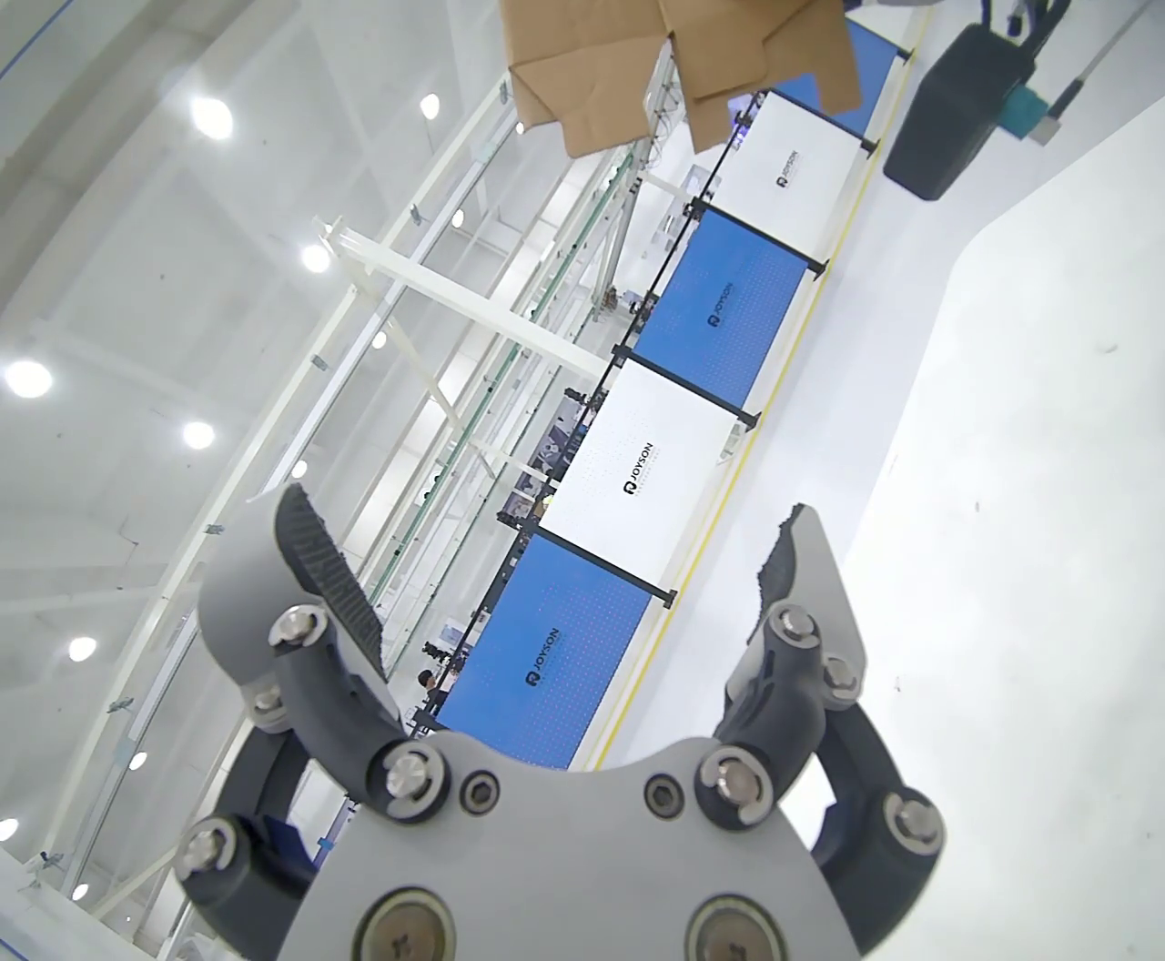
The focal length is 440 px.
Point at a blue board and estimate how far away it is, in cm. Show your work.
Position in the image: (528, 692)
Opposite edges: (486, 627), (605, 689)
Apparent size = sqrt((605 - 486)**2 + (689 - 627)**2) = 134 px
Real size ~ 86.3 cm
Distance = focal length * real size / apparent size = 440 * 86.3 / 134 = 283.4 cm
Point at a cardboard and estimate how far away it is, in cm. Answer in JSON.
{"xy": [580, 58], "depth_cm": 18.9}
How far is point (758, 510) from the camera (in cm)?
233.6
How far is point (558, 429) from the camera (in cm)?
569.9
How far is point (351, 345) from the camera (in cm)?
415.1
